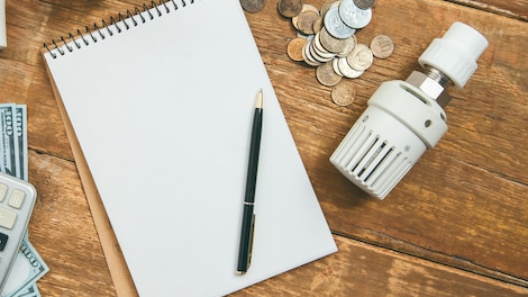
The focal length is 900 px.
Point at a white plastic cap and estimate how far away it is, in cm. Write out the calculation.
Pixel: (455, 53)
Edges: (424, 66), (482, 35)
Size in the image = sqrt((482 - 424)**2 + (66 - 35)**2) = 66 px
Physical size ~ 4.6 cm
Depth = focal length * physical size / size in the image = 900 * 4.6 / 66 = 62.7 cm
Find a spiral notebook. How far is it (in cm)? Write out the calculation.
Pixel: (184, 147)
Edges: (134, 12), (235, 289)
Size in the image = sqrt((235 - 134)**2 + (289 - 12)**2) = 295 px
Physical size ~ 21.5 cm
Depth = focal length * physical size / size in the image = 900 * 21.5 / 295 = 65.6 cm
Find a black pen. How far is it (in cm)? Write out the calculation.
Pixel: (251, 194)
Edges: (244, 272), (260, 90)
Size in the image = sqrt((260 - 244)**2 + (272 - 90)**2) = 183 px
Physical size ~ 13.2 cm
Depth = focal length * physical size / size in the image = 900 * 13.2 / 183 = 64.9 cm
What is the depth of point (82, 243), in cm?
65.7
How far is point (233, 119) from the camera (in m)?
0.656
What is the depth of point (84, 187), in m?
0.657
